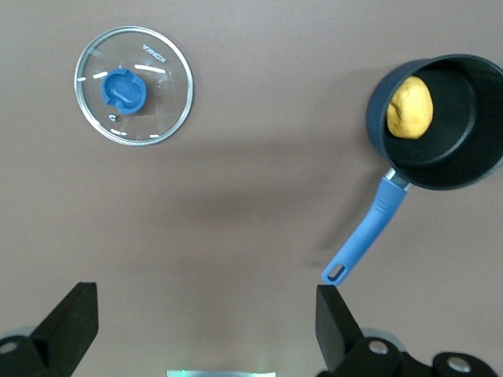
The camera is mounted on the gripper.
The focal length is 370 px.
1. Determine whether the lid is narrower than 100 millimetres.
no
